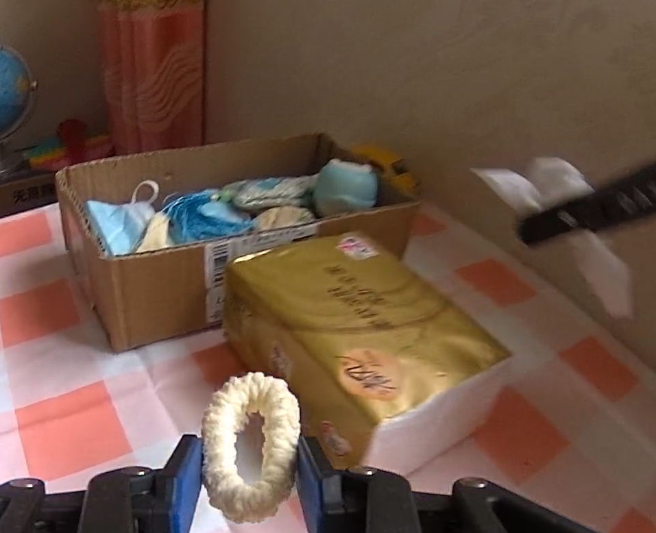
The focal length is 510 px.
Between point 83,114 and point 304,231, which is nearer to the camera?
point 304,231

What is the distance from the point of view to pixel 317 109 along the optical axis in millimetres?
650

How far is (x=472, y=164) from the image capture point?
0.475m

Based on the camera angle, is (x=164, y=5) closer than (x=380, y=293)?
No

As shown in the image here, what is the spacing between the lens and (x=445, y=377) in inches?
8.70

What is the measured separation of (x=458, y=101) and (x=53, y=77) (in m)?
0.989

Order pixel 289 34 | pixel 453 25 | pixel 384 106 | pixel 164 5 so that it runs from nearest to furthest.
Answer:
pixel 453 25, pixel 384 106, pixel 289 34, pixel 164 5

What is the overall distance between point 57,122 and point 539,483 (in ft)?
4.048

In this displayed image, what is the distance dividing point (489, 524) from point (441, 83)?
47.0cm

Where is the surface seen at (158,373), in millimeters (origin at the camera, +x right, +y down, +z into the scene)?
(-97, 61, 277)

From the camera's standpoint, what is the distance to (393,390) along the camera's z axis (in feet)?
0.690

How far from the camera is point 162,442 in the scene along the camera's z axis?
237mm

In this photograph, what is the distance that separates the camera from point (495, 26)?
410 millimetres

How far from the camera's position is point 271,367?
0.843ft

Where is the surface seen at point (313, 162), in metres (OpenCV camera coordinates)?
(-0.011, -0.093, 0.454)

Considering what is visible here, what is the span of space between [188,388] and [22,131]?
1.077m

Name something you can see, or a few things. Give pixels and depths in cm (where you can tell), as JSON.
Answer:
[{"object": "open brown cardboard box", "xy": [154, 305], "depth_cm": 27.7}, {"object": "fluffy cream hair scrunchie", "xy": [251, 446]}]

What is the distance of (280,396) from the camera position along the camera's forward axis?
0.152 meters
